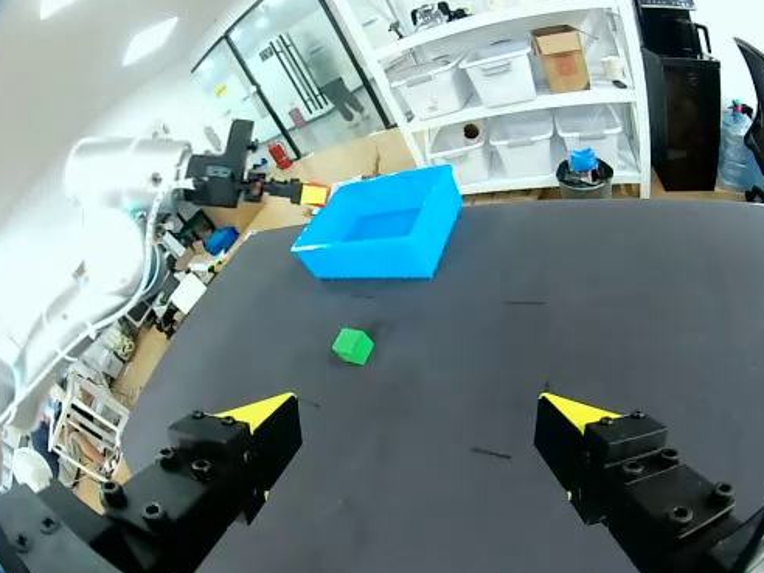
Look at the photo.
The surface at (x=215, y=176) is 9.4 inches above the table.
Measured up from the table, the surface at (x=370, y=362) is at 0.0 inches.
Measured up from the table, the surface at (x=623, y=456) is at 7.5 inches.
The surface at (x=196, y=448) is 9.2 inches above the table.
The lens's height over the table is 10.9 inches.
